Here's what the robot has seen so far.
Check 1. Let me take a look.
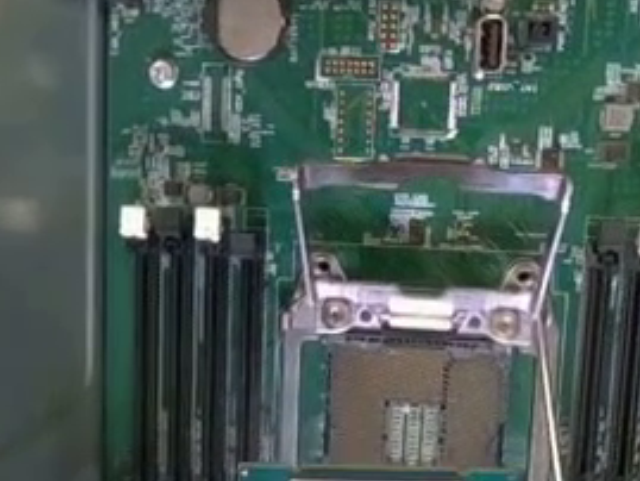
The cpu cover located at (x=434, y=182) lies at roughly 257mm from the camera.
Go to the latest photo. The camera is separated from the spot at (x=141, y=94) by 263mm.
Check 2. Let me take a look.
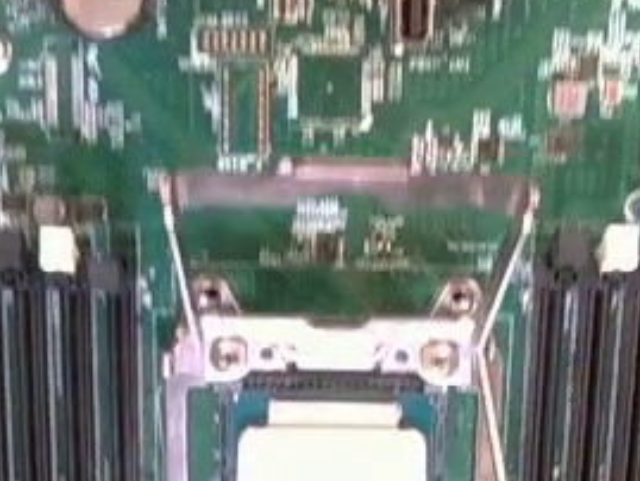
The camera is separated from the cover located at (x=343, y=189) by 205mm.
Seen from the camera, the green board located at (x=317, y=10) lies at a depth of 200mm.
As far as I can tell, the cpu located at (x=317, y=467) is 205mm from the camera.
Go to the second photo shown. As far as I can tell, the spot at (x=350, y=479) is 206mm from the camera.
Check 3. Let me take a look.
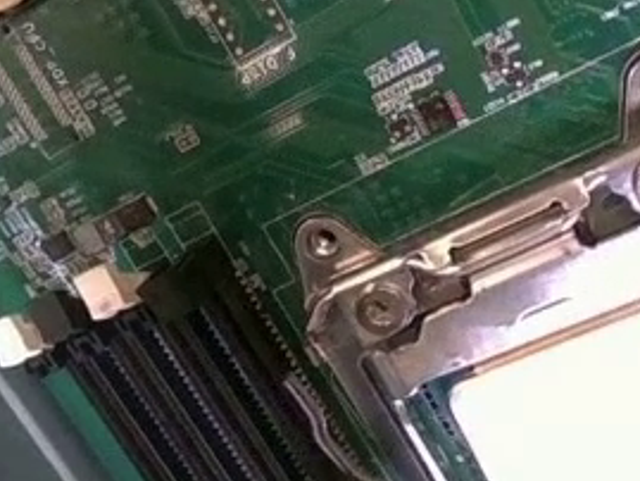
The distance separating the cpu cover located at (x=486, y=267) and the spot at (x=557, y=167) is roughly 18mm.
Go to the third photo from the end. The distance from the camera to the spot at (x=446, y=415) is 257mm.
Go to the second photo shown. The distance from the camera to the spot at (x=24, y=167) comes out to 203mm.
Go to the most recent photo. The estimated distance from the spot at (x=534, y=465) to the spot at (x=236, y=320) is 54mm.
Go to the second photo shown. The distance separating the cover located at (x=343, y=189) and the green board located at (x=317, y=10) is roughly 38mm.
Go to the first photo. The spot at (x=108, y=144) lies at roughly 267mm from the camera.
